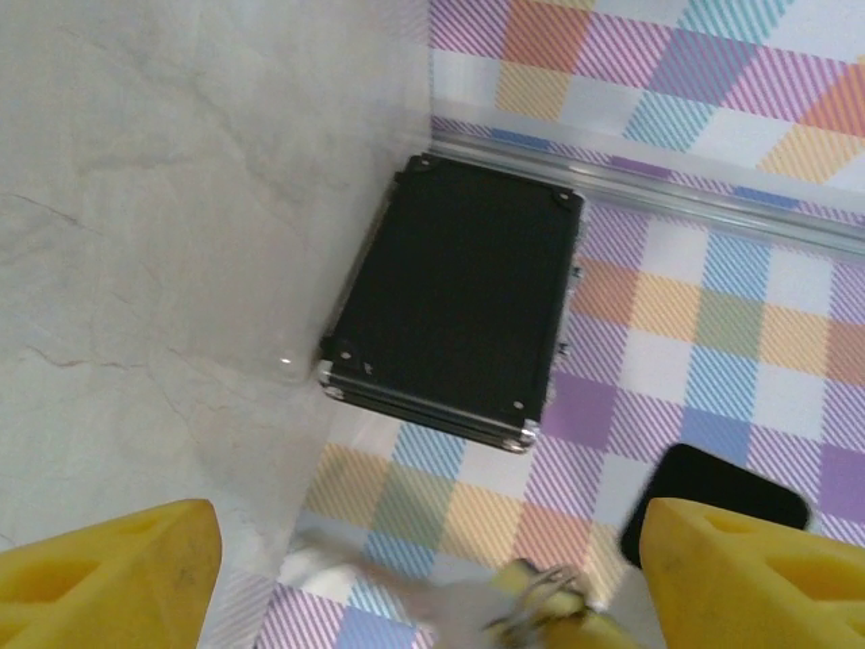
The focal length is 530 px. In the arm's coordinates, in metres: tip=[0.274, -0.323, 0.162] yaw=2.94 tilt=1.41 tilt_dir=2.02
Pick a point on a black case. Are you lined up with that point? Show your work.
Black case: at (439, 341)
Spot straight below the gripper: (429, 527)
Gap right in the image ≈ 0.103 m
Gap up in the image ≈ -0.382 m, ignoring height (the point only appears above the landing spot because of the viewpoint)
Image right, in the arm's axes = (cos(yaw), sin(yaw)) = (cos(2.94), sin(2.94)) = (-0.980, 0.200)
Image up, in the arm's axes = (-sin(yaw), cos(yaw)) = (-0.200, -0.980)
Move = gap right * image right + gap up * image up = 0.103 * (-0.980, 0.200) + (-0.382) * (-0.200, -0.980) = (-0.025, 0.395) m
New position = tip + move = (0.274, -0.323) + (-0.025, 0.395) = (0.249, 0.072) m
Length of the move = sqrt((-0.025)^2 + 0.395^2) = 0.396 m
Lined up (within 0.02 m)? 0.396 >= 0.02, so no
